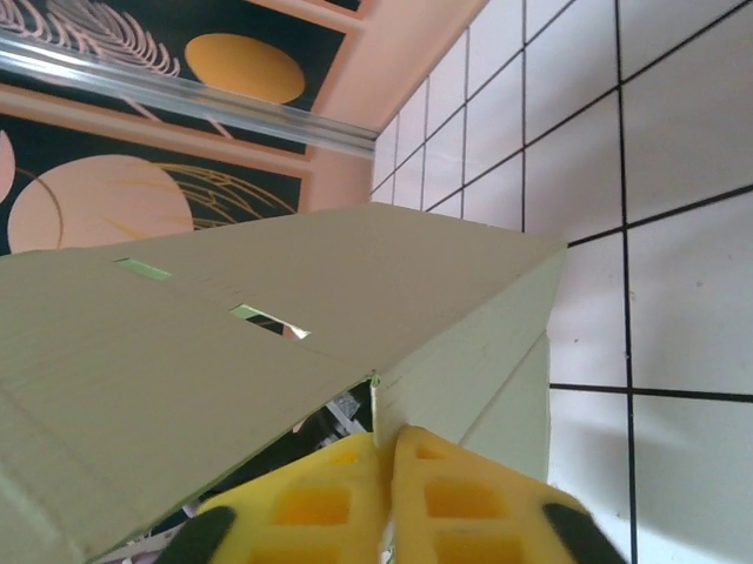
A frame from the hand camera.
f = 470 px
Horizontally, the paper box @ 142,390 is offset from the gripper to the left.
